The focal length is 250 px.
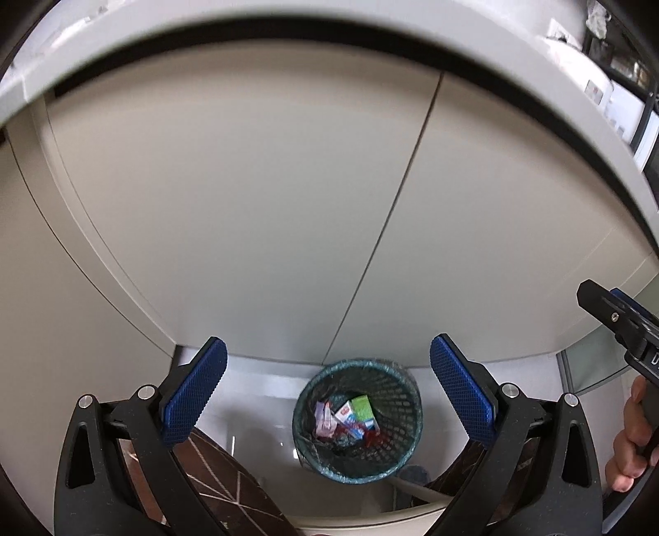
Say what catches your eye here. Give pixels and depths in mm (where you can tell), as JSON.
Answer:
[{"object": "small green carton", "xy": [363, 407], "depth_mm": 623}, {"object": "dark green mesh trash basket", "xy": [406, 396]}]

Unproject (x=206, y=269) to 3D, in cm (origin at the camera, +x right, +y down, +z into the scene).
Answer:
(-16.6, -0.3, 32.2)

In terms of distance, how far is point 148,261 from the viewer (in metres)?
0.309

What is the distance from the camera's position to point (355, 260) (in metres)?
0.297

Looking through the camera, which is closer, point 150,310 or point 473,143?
point 473,143

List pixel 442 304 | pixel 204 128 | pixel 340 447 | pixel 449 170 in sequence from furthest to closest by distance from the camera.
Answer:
pixel 340 447
pixel 442 304
pixel 449 170
pixel 204 128

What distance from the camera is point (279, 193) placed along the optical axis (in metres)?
0.221

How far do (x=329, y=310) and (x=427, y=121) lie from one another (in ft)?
1.007

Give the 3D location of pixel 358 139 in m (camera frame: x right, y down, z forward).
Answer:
(0.024, -0.102, 0.176)

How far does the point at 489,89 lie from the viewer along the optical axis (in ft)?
0.404

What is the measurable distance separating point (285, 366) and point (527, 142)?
78.8cm

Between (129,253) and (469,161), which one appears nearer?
(469,161)

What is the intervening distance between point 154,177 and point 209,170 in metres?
0.066

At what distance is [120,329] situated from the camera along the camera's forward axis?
1.220 ft

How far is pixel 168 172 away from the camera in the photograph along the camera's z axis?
0.635ft

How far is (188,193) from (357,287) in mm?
242

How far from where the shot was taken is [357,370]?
55.0cm

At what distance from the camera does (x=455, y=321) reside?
0.429 metres
